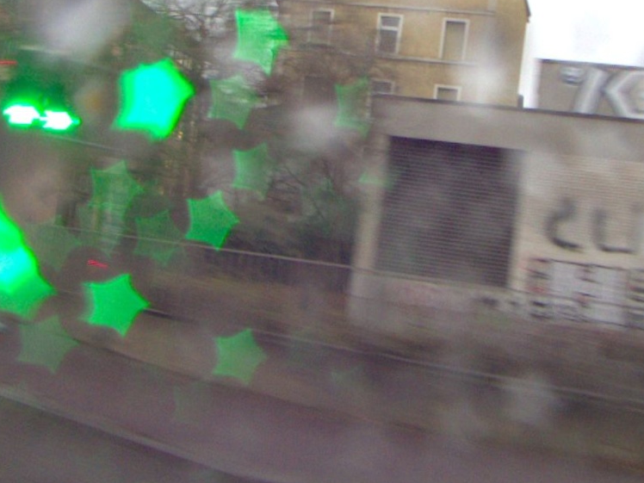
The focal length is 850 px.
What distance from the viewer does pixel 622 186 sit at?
58.2ft

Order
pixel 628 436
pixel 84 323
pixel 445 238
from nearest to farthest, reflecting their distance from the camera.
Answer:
pixel 628 436
pixel 84 323
pixel 445 238

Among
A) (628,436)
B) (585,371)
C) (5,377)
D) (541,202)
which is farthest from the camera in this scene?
(541,202)

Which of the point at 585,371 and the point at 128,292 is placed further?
the point at 128,292

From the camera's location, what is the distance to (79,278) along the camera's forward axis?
1116cm

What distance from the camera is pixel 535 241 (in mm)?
18135

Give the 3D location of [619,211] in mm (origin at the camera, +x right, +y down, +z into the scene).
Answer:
(6253, -597, 17744)

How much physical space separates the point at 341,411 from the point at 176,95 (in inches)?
236

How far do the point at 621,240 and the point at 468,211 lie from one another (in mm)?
3272

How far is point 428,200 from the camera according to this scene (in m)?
23.3

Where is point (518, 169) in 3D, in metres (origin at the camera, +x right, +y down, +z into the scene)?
(5.01, -1.76, 21.53)

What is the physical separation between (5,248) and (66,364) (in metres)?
2.16

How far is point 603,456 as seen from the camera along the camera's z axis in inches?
282

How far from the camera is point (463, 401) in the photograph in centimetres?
775

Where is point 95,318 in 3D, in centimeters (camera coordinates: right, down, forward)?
(-267, 88, 1010)

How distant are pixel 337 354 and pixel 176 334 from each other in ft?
6.90

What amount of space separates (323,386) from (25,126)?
162 inches

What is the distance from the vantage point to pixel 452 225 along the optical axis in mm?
23128

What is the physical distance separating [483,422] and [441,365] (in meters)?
0.64

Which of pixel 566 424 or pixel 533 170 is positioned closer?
pixel 566 424

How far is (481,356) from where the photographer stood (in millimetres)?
8233

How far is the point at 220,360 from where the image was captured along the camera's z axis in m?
9.13

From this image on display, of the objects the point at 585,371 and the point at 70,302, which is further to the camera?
the point at 70,302
